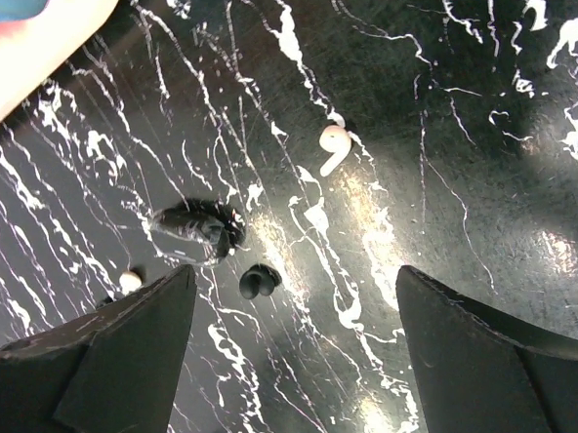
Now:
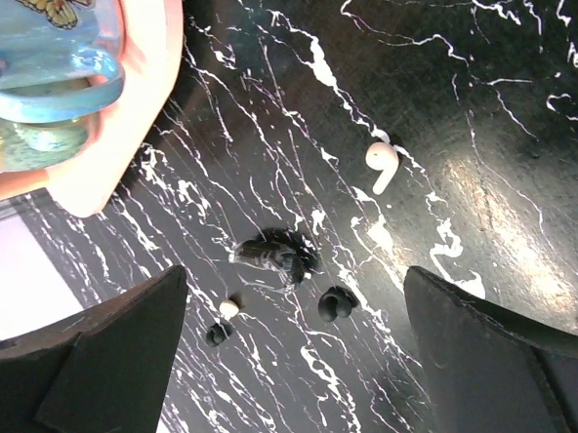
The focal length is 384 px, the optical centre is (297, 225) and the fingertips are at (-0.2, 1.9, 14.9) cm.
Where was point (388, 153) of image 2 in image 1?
[343, 136]
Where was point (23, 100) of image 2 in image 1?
out of view
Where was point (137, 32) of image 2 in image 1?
out of view
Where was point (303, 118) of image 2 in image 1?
[258, 87]
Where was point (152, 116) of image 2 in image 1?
[71, 49]
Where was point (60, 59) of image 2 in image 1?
out of view
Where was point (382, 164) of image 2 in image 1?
[335, 147]
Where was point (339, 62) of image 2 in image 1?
[308, 38]
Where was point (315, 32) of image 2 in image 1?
[289, 1]
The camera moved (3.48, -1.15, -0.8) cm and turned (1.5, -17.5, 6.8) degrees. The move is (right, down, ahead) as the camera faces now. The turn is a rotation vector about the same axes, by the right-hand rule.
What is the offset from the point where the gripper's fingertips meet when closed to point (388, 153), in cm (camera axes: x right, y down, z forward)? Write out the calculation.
In image 1: (343, 136)
Lens distortion: small
Without the rotation = (343, 136) rotated by (-1.5, 17.5, -6.8) degrees = (458, 127)
Shift in x = 458 - 388 = 70 px
Pixels from centre = 458 - 297 = 161 px
Depth = (focal length * move right - pixels from centre * move ahead) / shift = (384 * 3.48 - 161 * (-0.8)) / 70 = (1336.32 - (-128.8)) / 70 = 1465.12 / 70 = 20.9 cm
Right of the camera = (x - centre x) * depth / focal length = (388 - 297) * 20.9 / 384 = 5.0 cm
Down from the camera = (y - centre y) * depth / focal length = (153 - 225) * 20.9 / 384 = -3.9 cm
Offset = (right, down, depth) - fingertips = (5.0, -3.9, 20.9) - (-0.2, 1.9, 14.9) = (5.2, -5.8, 6.0) cm
If I closed now, would that point be between the fingertips? no
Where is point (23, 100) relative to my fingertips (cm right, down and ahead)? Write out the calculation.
In image 1: out of view, so can't triangulate
Depth: about 20.5 cm
Right of the camera: about -14.8 cm
Down from the camera: about -6.8 cm
Offset = (right, down, depth) - fingertips = (-14.8, -6.8, 20.5) - (-0.2, 1.9, 14.9) = (-14.6, -8.7, 5.6) cm
If I closed now, would that point be between the fingertips? no
